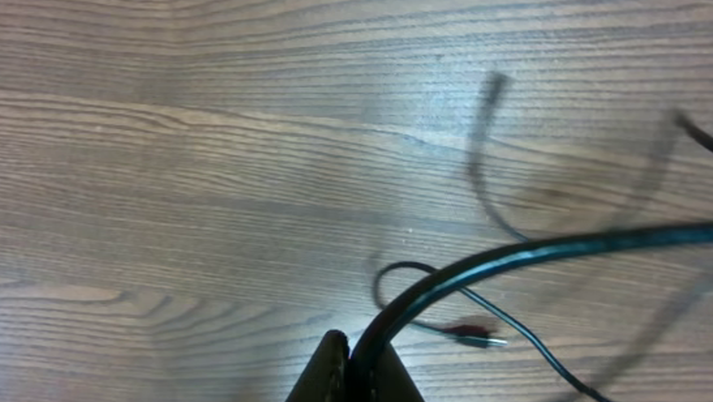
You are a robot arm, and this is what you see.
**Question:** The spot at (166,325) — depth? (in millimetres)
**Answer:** Close to 373 mm.

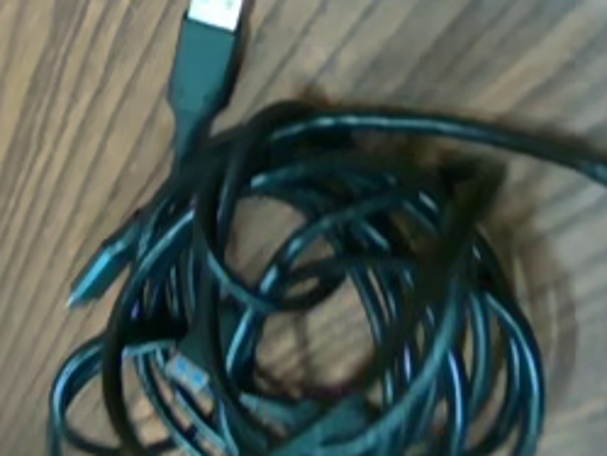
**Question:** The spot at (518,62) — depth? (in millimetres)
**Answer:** Close to 163 mm.

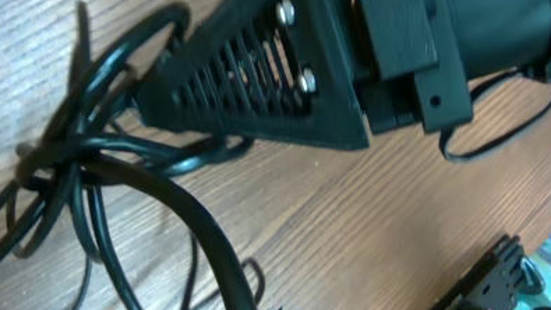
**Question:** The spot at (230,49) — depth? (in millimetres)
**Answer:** Close to 151 mm.

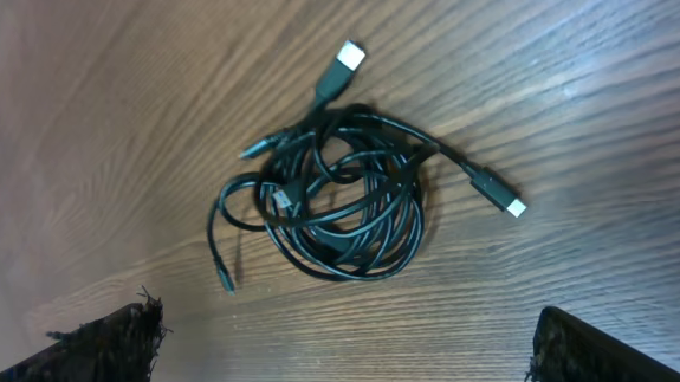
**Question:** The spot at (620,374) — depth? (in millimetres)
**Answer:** Close to 67 mm.

